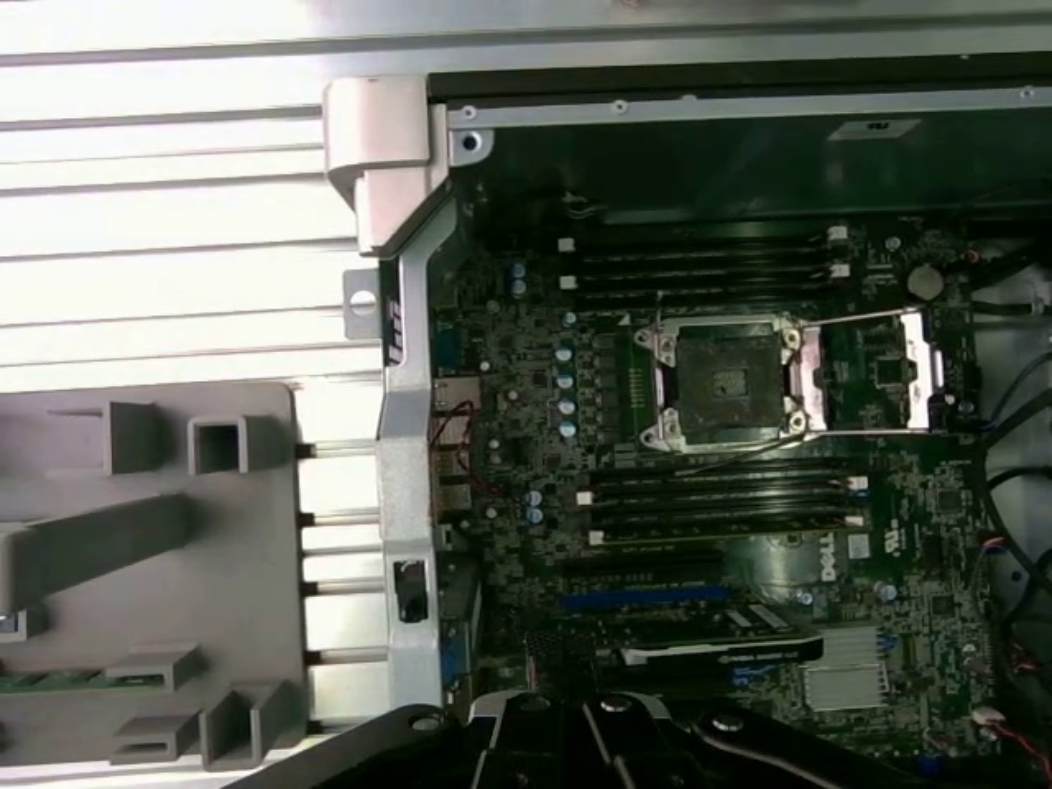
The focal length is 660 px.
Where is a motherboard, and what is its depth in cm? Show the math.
Location: (702, 444)
Opposite edges: (701, 228), (716, 697)
Size in the image = √((716 − 701)² + (697 − 228)²) = 469 px
True size ≈ 25.8 cm
Depth = focal length × true size ÷ size in the image = 660 × 25.8 ÷ 469 = 36.3 cm
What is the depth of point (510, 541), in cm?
35.7
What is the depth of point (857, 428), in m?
0.36
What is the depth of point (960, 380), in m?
0.36
